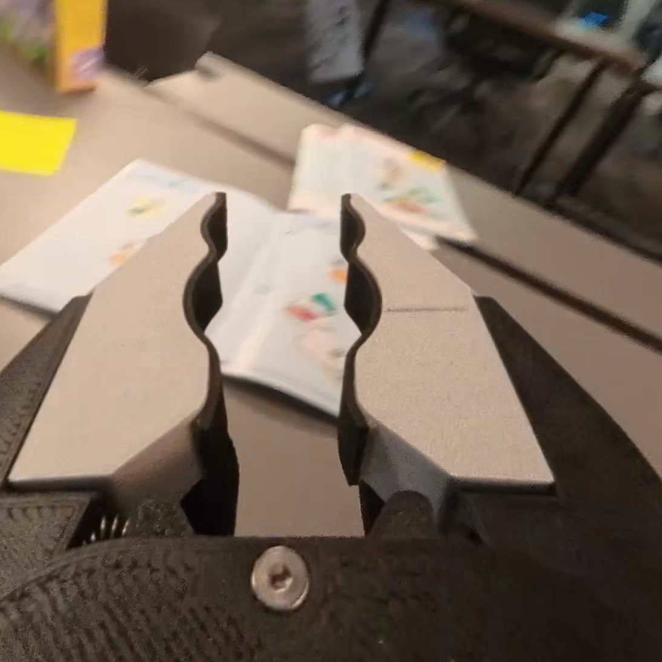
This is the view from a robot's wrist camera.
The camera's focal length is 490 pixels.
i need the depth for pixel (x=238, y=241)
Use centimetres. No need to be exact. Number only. 33
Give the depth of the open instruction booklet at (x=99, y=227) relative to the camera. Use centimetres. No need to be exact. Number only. 30
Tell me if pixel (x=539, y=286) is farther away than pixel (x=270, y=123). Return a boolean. False
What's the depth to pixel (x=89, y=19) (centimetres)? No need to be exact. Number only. 38
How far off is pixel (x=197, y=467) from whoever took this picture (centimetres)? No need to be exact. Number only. 8
